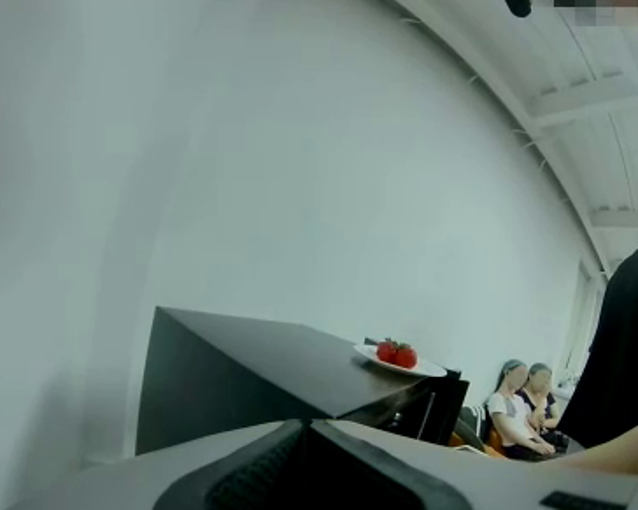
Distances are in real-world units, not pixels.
Pixel 544,211 and pixel 318,205 are 201.7 centimeters apart.
Out of pixel 463,83 and pixel 76,135, the one further from the camera is pixel 463,83.
Between pixel 256,393 and pixel 65,246, the distance is 85.2 centimeters.
Pixel 256,393 appears at a camera distance of 20.1 centimeters.
Between pixel 528,295 and pixel 318,205, the one lying at greater depth is pixel 528,295.
Pixel 544,211 lies at roughly 184.2 centimeters from the camera.
The straight-line distance between pixel 528,295 and pixel 463,83 is 153.9 centimeters.
From where the picture was taken, pixel 65,246 is about 62.1 centimeters away.
